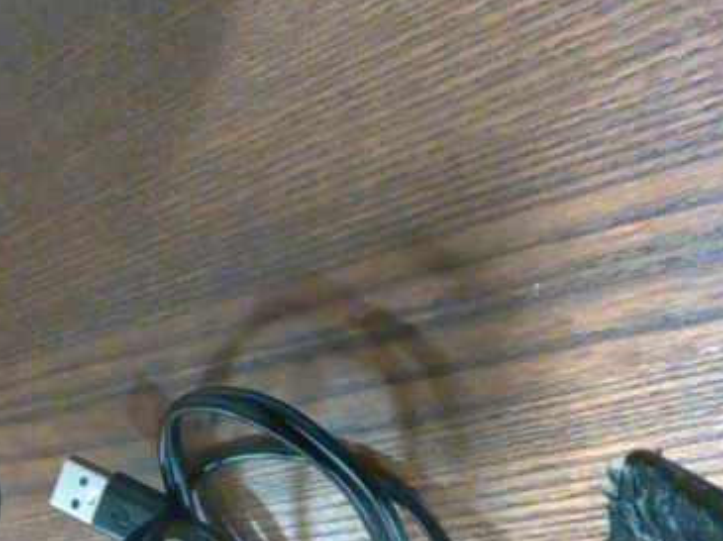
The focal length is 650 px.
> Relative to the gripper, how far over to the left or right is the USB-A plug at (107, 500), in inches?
1.9 in left
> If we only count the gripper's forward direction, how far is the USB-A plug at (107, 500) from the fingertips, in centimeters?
Approx. 4.0 cm
